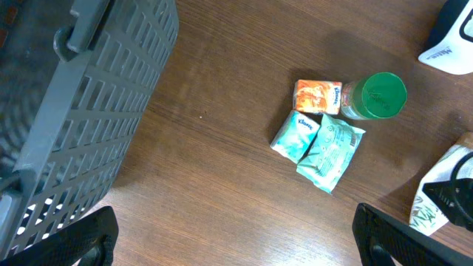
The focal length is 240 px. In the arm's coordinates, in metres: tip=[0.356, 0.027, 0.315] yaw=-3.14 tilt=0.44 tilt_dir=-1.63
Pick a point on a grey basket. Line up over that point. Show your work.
Grey basket: pixel (64, 146)
Spot straight below the gripper: (231, 150)
Error right in the picture ≈ -0.138 m
Error up in the picture ≈ 0.020 m
Picture right, in the arm's axes = (cos(yaw), sin(yaw)) = (cos(-3.14), sin(-3.14)) = (-1.000, -0.002)
Picture up, in the arm's axes = (-sin(yaw), cos(yaw)) = (0.002, -1.000)
Move = error right × picture right + error up × picture up = -0.138 × (-1.000, -0.002) + 0.020 × (0.002, -1.000) = (0.138, -0.020) m
Goal = tip + move = (0.356, 0.027) + (0.138, -0.020) = (0.494, 0.007) m
Distance to move = √(0.138² + (-0.020)²) = 0.139 m
Lined up before the move (within 0.02 m)? 0.139 ≥ 0.02, so no
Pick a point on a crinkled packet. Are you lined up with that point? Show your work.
Crinkled packet: pixel (322, 166)
Spot straight below the gripper: (231, 150)
Error right in the picture ≈ 0.147 m
Error up in the picture ≈ -0.021 m
Picture right, in the arm's axes = (cos(yaw), sin(yaw)) = (cos(-3.14), sin(-3.14)) = (-1.000, -0.002)
Picture up, in the arm's axes = (-sin(yaw), cos(yaw)) = (0.002, -1.000)
Move = error right × picture right + error up × picture up = 0.147 × (-1.000, -0.002) + (-0.021) × (0.002, -1.000) = (-0.147, 0.021) m
Goal = tip + move = (0.356, 0.027) + (-0.147, 0.021) = (0.209, 0.048) m
Distance to move = √((-0.147)² + 0.021²) = 0.148 m
Lined up (within 0.02 m)? 0.148 ≥ 0.02, so no
